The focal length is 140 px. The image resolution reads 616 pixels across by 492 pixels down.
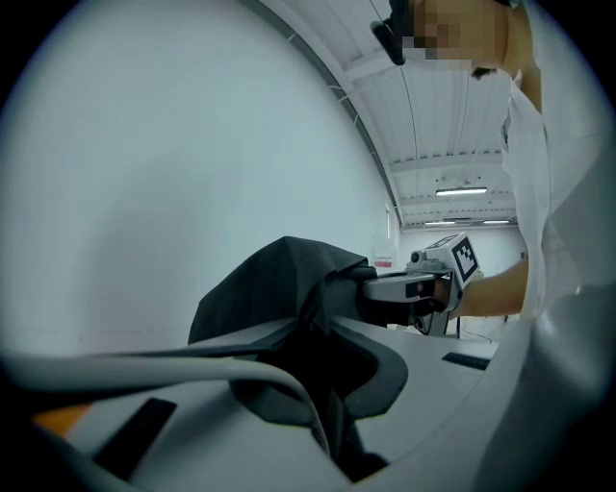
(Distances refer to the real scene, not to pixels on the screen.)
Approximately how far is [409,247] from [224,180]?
5.129 meters

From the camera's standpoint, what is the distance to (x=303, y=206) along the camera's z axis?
62.5cm

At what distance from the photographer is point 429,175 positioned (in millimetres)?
2189

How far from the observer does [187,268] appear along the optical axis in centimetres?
28.1

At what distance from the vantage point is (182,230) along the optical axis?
274mm

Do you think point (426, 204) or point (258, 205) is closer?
point (258, 205)

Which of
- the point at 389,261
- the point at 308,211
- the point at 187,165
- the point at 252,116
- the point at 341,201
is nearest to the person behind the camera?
the point at 187,165

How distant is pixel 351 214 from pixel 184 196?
1011 mm

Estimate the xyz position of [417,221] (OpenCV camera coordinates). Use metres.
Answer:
(3.155, -0.718, 3.661)

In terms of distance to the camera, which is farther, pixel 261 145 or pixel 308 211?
pixel 308 211

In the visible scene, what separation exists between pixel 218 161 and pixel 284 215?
0.937ft

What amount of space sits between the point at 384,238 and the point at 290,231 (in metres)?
1.253

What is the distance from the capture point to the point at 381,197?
2.222m

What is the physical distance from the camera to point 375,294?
0.159 metres

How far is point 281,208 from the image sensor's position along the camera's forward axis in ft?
1.722

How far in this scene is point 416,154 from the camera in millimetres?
1793

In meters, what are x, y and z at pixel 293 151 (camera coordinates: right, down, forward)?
(-0.072, -0.419, 0.573)

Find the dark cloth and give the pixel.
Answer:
(270, 288)
